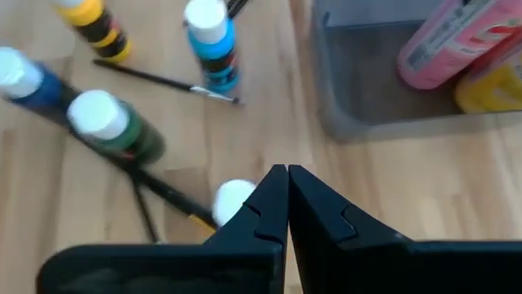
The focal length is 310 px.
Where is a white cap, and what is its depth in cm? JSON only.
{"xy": [230, 200], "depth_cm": 16.9}
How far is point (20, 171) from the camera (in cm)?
27.0
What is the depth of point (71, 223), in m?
0.257
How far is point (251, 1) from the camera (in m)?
0.326
